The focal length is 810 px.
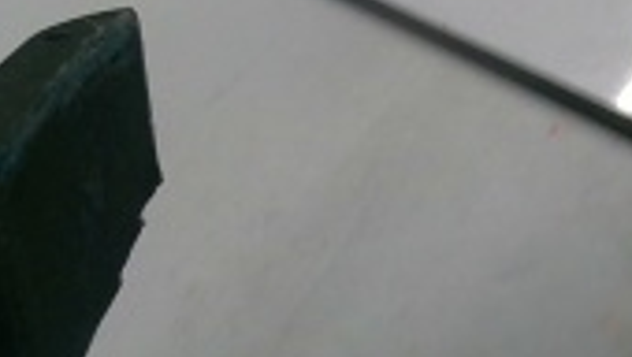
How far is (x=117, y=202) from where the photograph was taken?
100mm

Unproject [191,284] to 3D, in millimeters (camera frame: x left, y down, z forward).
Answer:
(28, 24, 190)

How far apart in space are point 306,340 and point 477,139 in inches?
2.31

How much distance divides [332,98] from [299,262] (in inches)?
1.78

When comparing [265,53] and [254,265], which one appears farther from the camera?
[265,53]

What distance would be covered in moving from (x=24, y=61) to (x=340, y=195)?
0.337 ft

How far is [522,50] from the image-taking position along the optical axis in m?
0.188

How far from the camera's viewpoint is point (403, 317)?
16.7 cm

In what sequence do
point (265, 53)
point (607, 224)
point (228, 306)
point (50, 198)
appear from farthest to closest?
point (265, 53), point (228, 306), point (607, 224), point (50, 198)

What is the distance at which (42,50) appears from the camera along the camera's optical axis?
0.097 m

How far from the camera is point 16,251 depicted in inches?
3.07

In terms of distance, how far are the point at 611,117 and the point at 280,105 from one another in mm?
84

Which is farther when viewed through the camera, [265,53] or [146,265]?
[265,53]

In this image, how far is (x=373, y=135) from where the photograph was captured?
194 mm

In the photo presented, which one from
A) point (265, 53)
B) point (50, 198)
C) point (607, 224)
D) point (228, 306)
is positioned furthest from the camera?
point (265, 53)

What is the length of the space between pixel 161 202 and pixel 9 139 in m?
0.129

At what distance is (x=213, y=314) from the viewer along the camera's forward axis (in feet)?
0.601

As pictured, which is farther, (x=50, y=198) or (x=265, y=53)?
(x=265, y=53)

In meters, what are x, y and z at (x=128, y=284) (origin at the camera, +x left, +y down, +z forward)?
(0.043, 0.024, 0.196)

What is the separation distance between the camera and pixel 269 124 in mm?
208

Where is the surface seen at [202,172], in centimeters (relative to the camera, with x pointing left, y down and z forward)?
(2.8, -0.2, 20.7)

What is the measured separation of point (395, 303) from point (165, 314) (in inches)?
2.10

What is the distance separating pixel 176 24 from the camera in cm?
24.3
